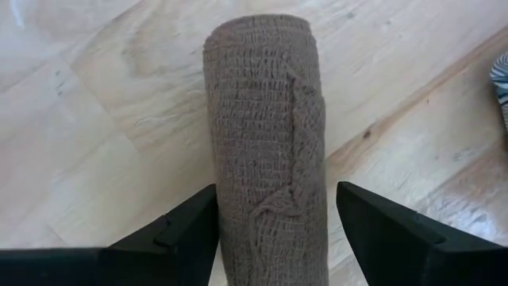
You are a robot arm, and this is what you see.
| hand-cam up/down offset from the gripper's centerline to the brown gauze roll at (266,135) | up: 3.0 centimetres |
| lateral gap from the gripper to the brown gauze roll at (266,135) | left: 0.7 centimetres |
